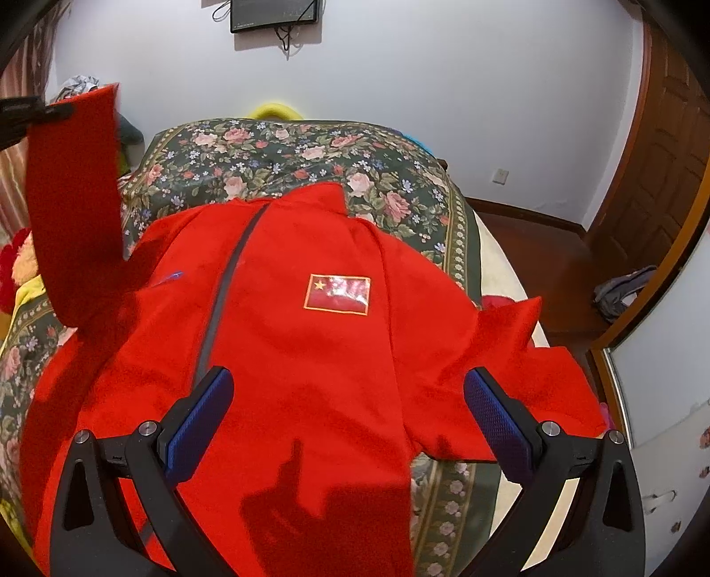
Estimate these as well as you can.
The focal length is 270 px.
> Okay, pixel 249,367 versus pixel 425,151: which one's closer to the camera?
Pixel 249,367.
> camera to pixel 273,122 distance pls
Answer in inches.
22.6 inches.
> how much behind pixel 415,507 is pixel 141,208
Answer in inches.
10.1 inches.
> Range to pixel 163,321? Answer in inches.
9.0 inches.
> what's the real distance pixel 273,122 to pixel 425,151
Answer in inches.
15.7 inches.
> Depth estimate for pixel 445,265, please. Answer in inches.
15.3 inches.
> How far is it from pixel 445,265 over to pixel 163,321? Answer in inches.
14.8 inches.
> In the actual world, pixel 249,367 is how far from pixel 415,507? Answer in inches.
7.0 inches.
